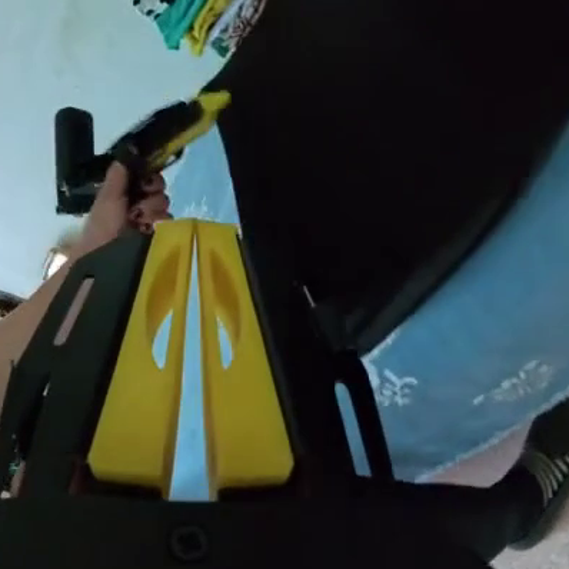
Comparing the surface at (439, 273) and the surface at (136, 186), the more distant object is the surface at (136, 186).
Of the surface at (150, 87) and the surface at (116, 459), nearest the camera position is the surface at (116, 459).
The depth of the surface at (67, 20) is 938 mm.
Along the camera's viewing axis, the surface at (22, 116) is 1119 mm out.
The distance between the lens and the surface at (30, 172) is 1289 mm.
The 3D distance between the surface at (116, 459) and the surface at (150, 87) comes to 1372 mm.
